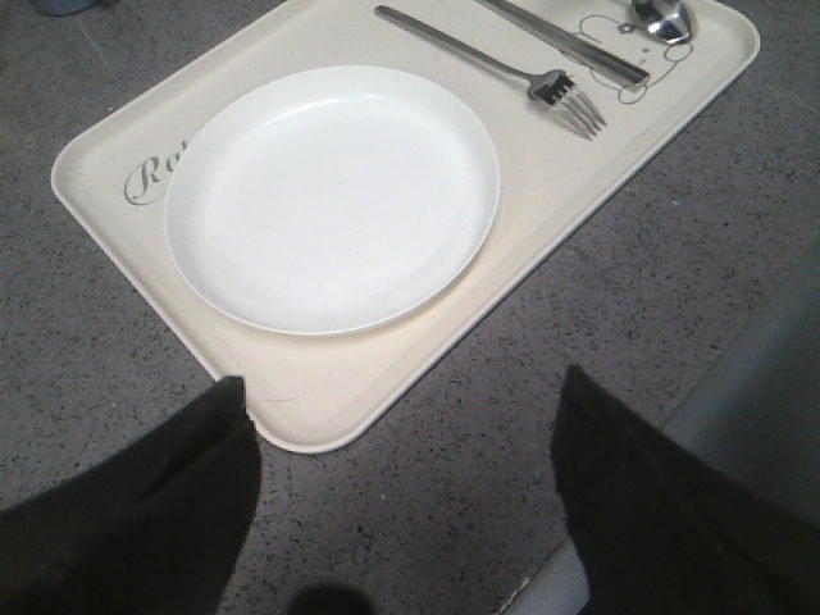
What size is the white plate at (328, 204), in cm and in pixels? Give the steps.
Real size: about 18.6 cm
Opposite edges: (167, 199), (497, 199)
Size in pixels = 497 - 167 = 330 px
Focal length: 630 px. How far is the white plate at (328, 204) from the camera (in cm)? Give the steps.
Distance from the camera = focal length * real size / size in pixels = 630 * 18.6 / 330 = 35.5 cm
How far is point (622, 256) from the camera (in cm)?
32.8
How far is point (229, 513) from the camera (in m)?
0.097
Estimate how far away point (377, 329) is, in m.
0.319
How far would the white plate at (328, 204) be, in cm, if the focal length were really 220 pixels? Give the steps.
Distance from the camera = focal length * real size / size in pixels = 220 * 18.6 / 330 = 12.4 cm
